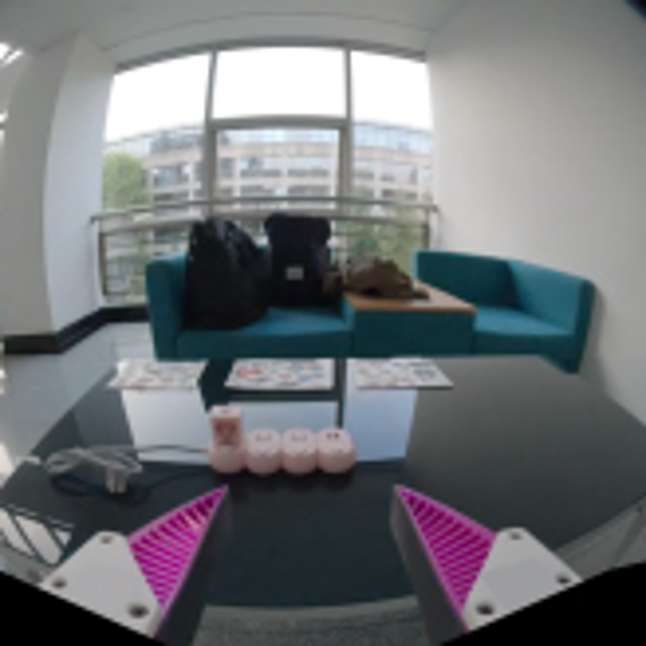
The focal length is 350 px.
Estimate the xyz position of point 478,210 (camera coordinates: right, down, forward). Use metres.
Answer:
(1.151, -0.851, 2.273)

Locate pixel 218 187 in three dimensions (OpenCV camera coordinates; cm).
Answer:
(-97.4, -132.5, 302.4)

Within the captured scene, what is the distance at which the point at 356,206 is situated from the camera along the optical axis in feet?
10.205

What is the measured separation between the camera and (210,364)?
0.775 meters

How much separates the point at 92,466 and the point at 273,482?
270mm

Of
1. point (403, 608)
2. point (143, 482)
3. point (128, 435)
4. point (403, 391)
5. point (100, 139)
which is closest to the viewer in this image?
point (403, 608)

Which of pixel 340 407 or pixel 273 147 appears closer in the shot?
pixel 340 407

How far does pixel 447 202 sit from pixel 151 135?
2.894 metres

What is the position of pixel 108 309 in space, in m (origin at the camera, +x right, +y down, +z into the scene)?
(-2.131, -0.188, 2.968)

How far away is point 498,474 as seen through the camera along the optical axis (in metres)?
0.406

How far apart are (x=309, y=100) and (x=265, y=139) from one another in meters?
0.600

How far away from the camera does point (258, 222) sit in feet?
10.179

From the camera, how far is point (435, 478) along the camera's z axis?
1.336 ft

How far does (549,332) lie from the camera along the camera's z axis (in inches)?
49.45

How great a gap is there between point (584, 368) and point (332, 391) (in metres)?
1.359

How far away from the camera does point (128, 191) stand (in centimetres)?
287.3

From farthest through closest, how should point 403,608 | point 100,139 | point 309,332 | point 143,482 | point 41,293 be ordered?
point 100,139 > point 41,293 > point 309,332 > point 143,482 > point 403,608

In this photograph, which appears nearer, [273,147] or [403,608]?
[403,608]

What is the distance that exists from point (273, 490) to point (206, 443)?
146 mm

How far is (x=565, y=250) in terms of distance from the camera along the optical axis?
4.591 ft

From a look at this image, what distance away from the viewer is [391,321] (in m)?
1.148

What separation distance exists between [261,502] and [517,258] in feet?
6.731

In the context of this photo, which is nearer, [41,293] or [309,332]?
[309,332]
